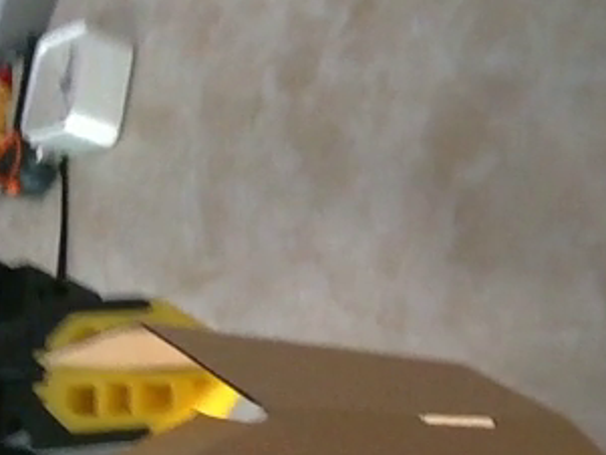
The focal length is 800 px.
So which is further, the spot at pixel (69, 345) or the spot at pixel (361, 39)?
spot at pixel (361, 39)
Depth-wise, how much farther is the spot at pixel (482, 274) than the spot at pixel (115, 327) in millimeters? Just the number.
107
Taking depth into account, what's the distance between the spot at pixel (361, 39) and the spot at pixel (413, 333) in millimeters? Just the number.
179
